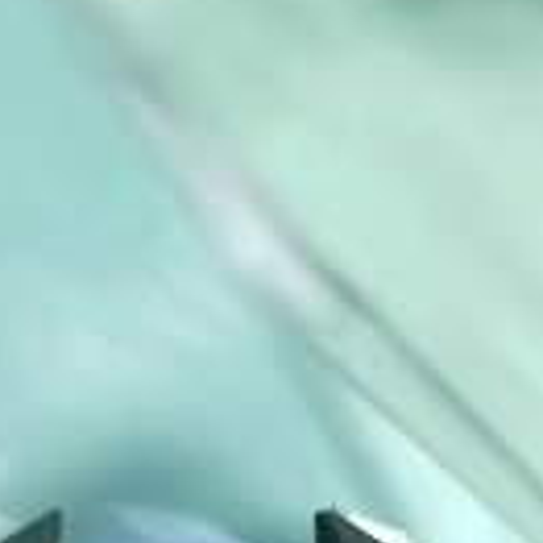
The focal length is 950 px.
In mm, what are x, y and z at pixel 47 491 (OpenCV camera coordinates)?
(-83, 82, 343)

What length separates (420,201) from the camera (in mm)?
358

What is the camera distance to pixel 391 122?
35.0cm

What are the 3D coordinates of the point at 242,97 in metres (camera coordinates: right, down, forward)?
(-0.010, -0.060, 0.335)

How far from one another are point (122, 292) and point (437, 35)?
0.142m

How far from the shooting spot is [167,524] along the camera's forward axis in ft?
1.162

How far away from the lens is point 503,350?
0.375m

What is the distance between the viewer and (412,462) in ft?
1.215

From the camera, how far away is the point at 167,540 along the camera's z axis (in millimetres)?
355

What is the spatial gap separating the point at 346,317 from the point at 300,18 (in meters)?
0.107

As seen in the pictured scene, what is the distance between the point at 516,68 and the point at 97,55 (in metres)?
0.149

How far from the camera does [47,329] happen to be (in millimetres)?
332

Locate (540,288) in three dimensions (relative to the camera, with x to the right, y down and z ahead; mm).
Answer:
(102, 7, 375)

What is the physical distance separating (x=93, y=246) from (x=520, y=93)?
16.3 centimetres

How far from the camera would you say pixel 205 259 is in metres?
0.343

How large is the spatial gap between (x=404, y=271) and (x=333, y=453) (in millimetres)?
74

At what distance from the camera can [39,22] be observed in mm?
316
